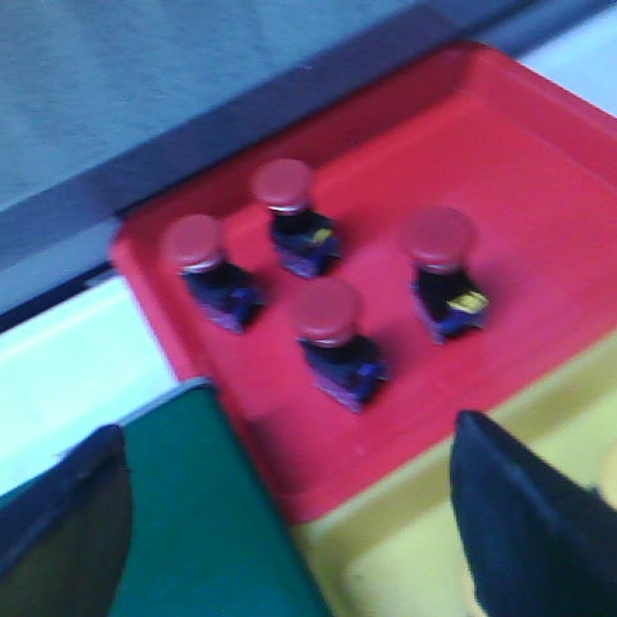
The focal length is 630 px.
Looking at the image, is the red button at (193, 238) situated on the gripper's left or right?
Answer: left
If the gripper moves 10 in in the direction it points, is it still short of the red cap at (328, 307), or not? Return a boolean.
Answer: false
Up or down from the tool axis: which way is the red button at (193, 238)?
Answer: down
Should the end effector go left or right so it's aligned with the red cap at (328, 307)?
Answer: right
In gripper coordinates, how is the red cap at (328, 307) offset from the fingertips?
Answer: 0.7 in to the right / 1.8 in down / 7.5 in forward
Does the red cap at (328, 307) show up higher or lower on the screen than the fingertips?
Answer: higher
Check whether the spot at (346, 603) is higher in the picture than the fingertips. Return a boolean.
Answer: false
